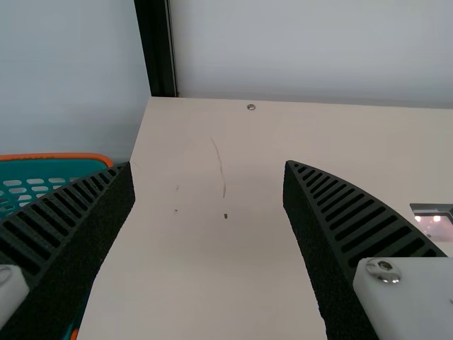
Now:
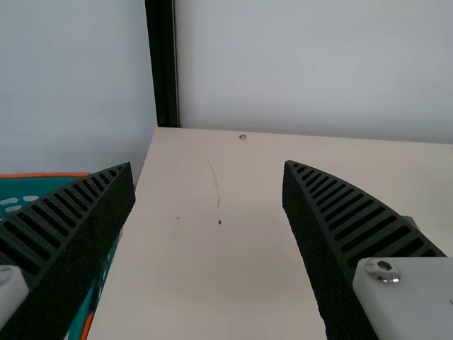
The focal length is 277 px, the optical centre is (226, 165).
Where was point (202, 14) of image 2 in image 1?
out of view
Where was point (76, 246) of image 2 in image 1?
on the gripper
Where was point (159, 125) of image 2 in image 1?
[153, 94]
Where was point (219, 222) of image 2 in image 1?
[225, 215]
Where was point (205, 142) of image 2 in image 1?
[207, 115]
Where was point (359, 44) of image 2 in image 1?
out of view
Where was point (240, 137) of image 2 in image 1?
[248, 107]
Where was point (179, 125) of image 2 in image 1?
[176, 93]
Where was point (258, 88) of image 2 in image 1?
[269, 47]
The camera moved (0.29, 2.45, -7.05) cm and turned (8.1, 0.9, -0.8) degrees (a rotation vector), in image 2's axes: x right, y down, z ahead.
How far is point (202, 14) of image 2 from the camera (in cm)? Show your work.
Same point in image 1: out of view, so can't triangulate
Estimated depth ≈ 44.7 cm
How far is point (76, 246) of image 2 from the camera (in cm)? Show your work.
Same point in image 1: it moves with the camera, so can't triangulate
Estimated depth ≈ 8.6 cm
